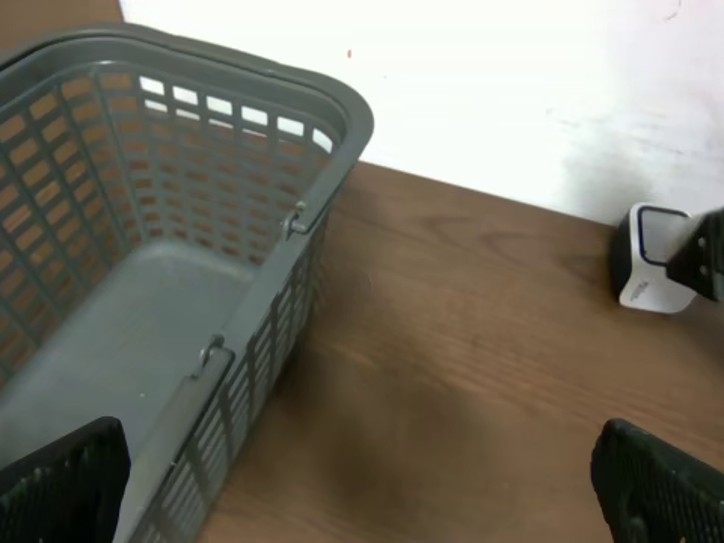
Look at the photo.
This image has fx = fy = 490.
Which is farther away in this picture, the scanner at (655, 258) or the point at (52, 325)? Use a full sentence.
Of the pair the scanner at (655, 258) and the point at (52, 325), the one farther out is the scanner at (655, 258).
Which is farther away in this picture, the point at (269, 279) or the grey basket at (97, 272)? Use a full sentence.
Of the pair the point at (269, 279) and the grey basket at (97, 272), the one farther out is the grey basket at (97, 272).
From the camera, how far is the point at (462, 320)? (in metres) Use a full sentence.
From the lens, the point at (462, 320) is about 0.607 metres away.
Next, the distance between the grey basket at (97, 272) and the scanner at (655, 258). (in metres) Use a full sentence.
The distance separating the grey basket at (97, 272) and the scanner at (655, 258) is roughly 0.666 metres.
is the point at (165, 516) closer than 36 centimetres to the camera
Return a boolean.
true
